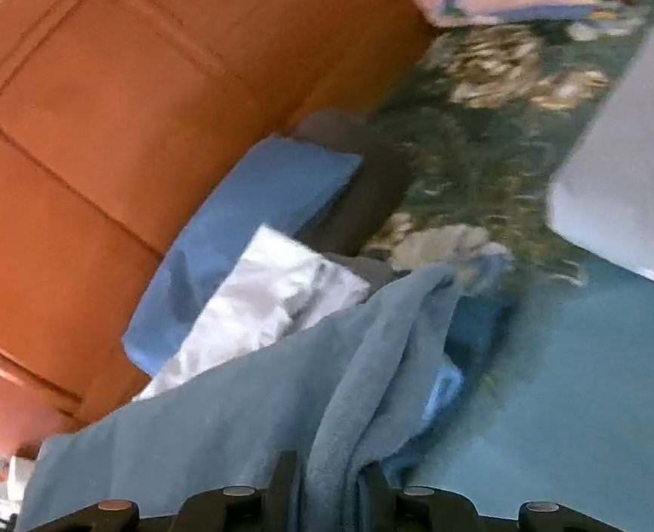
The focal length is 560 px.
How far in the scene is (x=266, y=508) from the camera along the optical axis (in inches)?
3.70

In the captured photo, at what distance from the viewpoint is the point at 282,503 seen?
96 millimetres

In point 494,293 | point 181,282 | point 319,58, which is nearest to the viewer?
point 494,293

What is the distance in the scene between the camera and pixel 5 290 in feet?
2.398

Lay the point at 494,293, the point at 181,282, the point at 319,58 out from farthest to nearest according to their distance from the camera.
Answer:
the point at 319,58 > the point at 181,282 > the point at 494,293

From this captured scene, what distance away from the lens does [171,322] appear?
0.707 m

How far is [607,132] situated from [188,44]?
59.8cm

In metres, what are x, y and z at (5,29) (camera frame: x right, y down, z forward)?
(-0.460, -0.360, 0.680)

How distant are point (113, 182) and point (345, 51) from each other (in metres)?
0.449

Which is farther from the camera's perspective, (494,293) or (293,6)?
(293,6)

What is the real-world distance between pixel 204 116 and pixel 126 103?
0.123 meters

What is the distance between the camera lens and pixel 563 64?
758 millimetres

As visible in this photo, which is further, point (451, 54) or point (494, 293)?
point (451, 54)

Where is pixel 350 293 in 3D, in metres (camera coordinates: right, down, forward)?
(0.021, 0.025, 0.524)

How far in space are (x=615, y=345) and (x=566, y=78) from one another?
0.436 meters

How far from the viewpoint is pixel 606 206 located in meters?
0.494

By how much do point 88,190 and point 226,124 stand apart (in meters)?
0.234

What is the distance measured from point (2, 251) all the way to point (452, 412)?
640 millimetres

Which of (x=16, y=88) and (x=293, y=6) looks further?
(x=293, y=6)

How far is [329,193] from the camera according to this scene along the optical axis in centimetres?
73.2

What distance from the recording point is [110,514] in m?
0.081

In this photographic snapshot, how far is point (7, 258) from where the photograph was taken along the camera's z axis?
0.727 meters

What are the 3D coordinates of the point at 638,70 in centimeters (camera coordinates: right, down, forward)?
(37.4, -24.9, 59.0)
